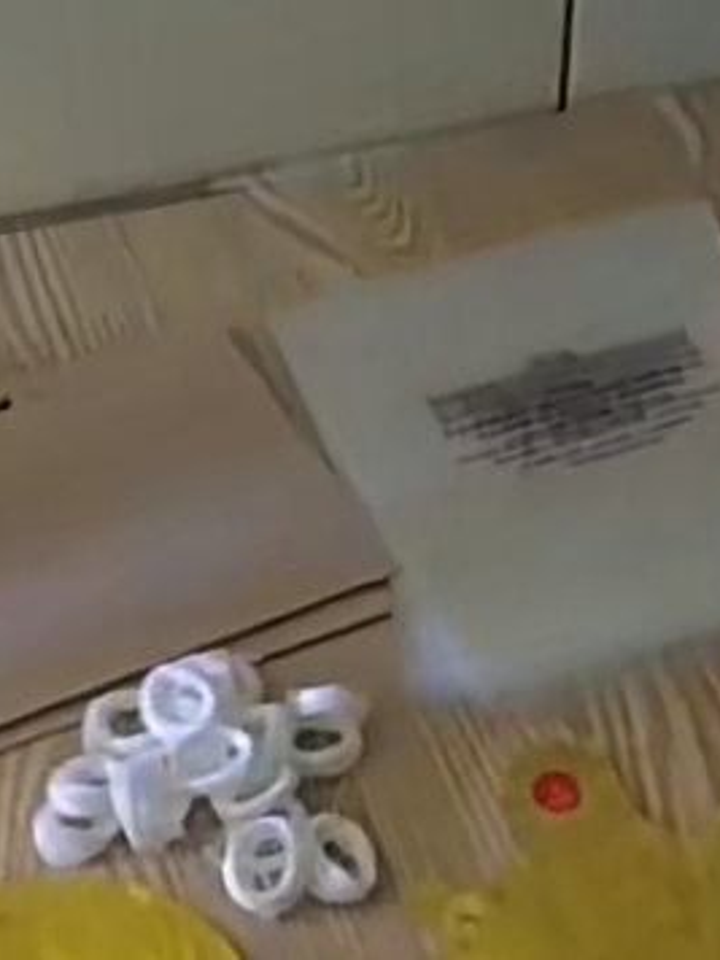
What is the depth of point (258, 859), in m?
0.48
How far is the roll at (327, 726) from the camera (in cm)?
52.4
